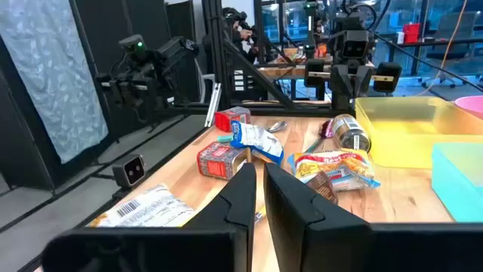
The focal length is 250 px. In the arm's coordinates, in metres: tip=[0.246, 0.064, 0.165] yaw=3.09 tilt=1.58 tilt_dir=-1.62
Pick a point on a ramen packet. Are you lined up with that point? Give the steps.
Ramen packet: at (334, 168)
Going straight down, the gripper lands: below the image
Offset right in the image ≈ 0.112 m
Offset up in the image ≈ 0.227 m
Image right, in the arm's axes = (cos(yaw), sin(yaw)) = (cos(3.09), sin(3.09)) = (-0.999, 0.052)
Image up, in the arm's axes = (-sin(yaw), cos(yaw)) = (-0.052, -0.999)
Move = offset right × image right + offset up × image up = 0.112 × (-0.999, 0.052) + 0.227 × (-0.052, -0.999) = (-0.124, -0.221) m
New position = tip + move = (0.246, 0.064) + (-0.124, -0.221) = (0.122, -0.157) m
Length of the move = √((-0.124)² + (-0.221)²) = 0.253 m
Lined up (within 0.02 m)? 0.253 ≥ 0.02, so no
